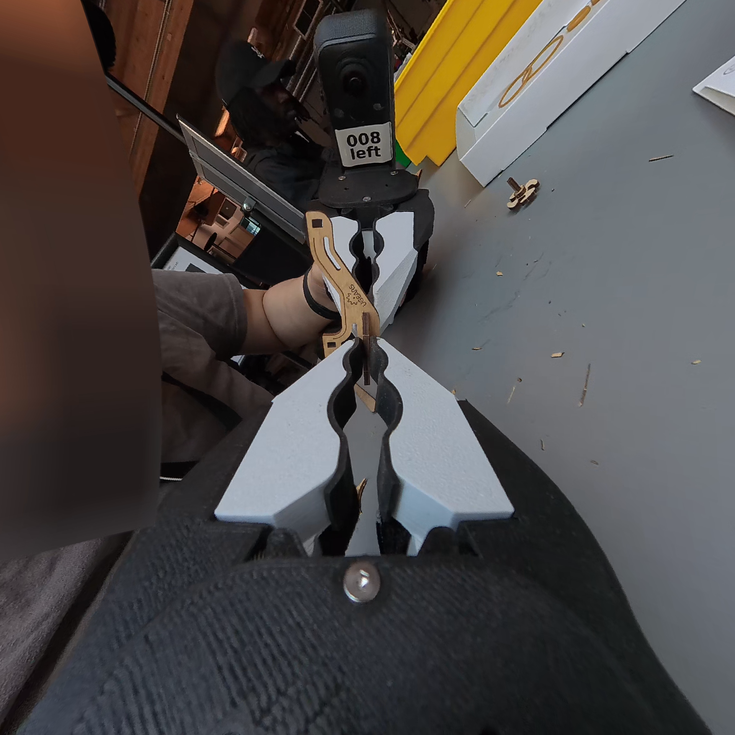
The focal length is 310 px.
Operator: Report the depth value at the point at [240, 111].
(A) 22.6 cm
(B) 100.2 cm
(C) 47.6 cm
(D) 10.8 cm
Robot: B
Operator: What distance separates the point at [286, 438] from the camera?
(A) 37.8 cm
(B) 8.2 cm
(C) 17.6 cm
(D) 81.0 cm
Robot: B
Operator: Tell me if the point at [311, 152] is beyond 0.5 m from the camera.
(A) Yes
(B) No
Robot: A
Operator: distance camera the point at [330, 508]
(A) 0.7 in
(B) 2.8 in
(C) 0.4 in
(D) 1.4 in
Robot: B
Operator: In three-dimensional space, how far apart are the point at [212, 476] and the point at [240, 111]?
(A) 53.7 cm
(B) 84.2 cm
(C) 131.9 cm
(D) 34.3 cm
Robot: C
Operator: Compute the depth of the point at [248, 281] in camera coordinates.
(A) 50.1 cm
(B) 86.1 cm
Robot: B
